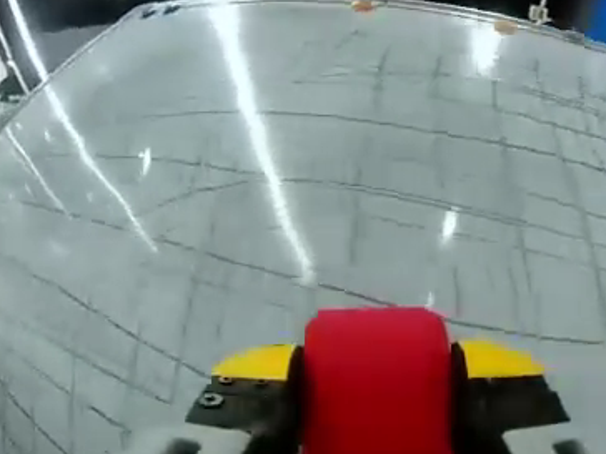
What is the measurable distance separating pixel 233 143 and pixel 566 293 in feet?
0.657

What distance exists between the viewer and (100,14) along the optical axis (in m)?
2.299

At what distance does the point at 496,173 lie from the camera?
167 millimetres

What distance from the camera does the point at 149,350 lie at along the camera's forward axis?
0.461ft

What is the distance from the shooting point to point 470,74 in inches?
8.92

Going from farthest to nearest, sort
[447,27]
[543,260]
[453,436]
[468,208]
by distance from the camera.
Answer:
[447,27] > [468,208] > [543,260] > [453,436]

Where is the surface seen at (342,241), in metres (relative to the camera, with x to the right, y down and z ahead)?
(0.018, 0.007, 0.159)

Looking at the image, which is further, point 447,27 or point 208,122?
point 447,27

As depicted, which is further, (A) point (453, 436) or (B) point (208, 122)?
(B) point (208, 122)

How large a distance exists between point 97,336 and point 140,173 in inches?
4.16

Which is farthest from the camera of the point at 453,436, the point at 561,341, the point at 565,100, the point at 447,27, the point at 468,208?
the point at 447,27

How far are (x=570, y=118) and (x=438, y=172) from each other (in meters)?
0.123

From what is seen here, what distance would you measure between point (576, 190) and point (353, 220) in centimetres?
12.9

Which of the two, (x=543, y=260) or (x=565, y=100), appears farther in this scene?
(x=565, y=100)

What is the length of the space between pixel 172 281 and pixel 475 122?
0.647 feet

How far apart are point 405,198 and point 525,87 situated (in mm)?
153

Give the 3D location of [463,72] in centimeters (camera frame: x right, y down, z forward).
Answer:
(12.0, -11.9, 22.9)

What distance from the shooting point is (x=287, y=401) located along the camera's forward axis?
0.277 ft

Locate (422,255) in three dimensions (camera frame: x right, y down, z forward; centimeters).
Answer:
(5.2, 1.3, 14.9)

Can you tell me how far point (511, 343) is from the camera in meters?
0.117

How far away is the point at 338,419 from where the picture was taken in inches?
3.61

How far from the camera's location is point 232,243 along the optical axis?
168 mm

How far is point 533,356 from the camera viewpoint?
0.111 m
